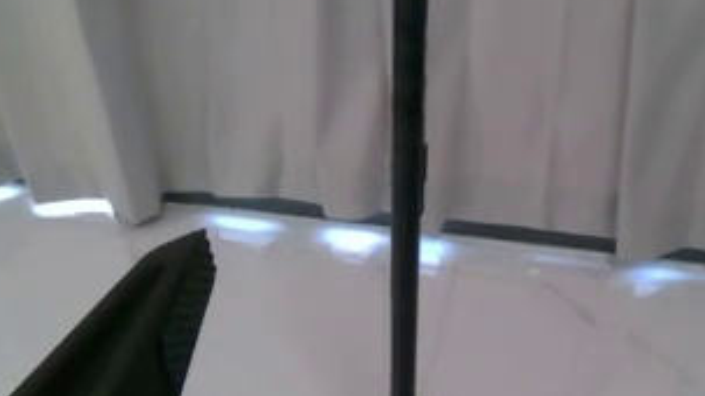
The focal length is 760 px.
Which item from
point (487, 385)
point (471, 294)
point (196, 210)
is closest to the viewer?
point (487, 385)

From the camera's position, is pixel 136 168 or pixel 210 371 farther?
pixel 136 168

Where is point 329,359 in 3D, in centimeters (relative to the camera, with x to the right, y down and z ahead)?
(-3.3, 25.1, 116.0)

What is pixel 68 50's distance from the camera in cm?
136.9

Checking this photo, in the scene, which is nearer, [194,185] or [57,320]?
[57,320]

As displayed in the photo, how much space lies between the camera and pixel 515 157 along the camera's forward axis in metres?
1.39

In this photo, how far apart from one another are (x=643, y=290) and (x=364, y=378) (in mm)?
539

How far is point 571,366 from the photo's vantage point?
1.12m

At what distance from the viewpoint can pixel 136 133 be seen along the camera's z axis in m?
1.46

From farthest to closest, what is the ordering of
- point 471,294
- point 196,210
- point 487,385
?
point 196,210
point 471,294
point 487,385

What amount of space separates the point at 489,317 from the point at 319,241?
0.38 metres

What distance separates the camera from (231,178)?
1.53 meters

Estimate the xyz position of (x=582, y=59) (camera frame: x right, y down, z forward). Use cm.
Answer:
(39.5, -23.6, 127.5)

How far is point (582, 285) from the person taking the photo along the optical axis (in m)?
1.31

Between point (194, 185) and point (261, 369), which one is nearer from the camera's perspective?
point (261, 369)

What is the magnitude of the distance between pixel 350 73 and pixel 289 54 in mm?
111

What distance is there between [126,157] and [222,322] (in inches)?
15.84

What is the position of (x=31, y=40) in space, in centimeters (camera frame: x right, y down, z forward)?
(-54.5, -26.5, 139.7)

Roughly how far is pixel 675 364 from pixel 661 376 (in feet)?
0.13

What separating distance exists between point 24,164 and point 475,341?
91.1cm

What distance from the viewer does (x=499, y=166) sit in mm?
1397

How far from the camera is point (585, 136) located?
1.33 m

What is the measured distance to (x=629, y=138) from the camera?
1.25 meters
